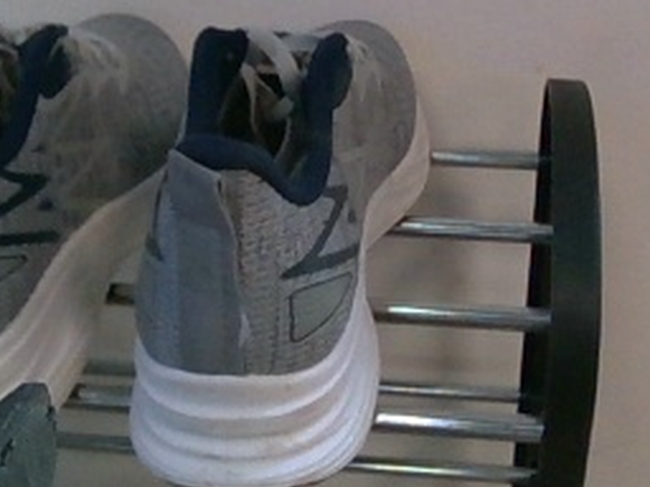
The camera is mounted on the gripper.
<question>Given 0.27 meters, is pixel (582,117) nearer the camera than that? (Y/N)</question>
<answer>N</answer>
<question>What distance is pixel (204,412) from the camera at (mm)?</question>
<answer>About 324 millimeters</answer>
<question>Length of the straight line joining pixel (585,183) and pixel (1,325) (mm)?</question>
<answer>About 233 millimeters</answer>
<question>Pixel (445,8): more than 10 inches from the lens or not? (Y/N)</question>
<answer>Y</answer>
